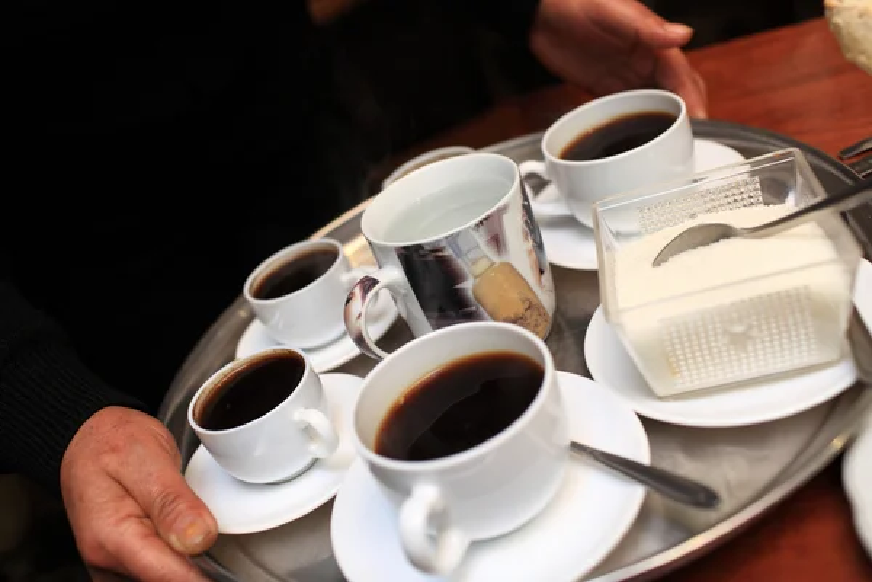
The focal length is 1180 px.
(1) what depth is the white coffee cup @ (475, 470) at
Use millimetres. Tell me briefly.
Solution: About 532 millimetres.
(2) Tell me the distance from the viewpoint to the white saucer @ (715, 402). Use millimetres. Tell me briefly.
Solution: Maybe 587 millimetres.
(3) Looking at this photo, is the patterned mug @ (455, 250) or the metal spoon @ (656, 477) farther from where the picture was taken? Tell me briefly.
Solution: My answer is the patterned mug.
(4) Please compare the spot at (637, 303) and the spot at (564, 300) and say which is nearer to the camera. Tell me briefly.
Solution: The spot at (637, 303) is closest.
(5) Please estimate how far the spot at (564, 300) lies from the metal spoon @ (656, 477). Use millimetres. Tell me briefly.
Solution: Close to 208 millimetres.
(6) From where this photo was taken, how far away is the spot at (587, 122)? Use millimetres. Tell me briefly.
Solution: It's 807 millimetres away.
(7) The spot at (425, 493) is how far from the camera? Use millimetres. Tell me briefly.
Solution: Its depth is about 532 millimetres.
